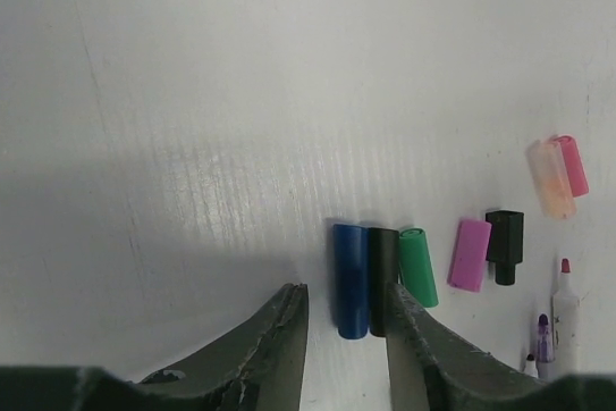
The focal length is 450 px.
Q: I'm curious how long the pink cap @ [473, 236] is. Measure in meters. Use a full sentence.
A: The span of the pink cap @ [473, 236] along its longest direction is 0.029 m.
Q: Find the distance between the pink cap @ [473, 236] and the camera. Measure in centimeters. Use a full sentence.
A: The pink cap @ [473, 236] sits 18.8 cm from the camera.
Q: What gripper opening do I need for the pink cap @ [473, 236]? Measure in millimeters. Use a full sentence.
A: The true width of the pink cap @ [473, 236] is 13 mm.
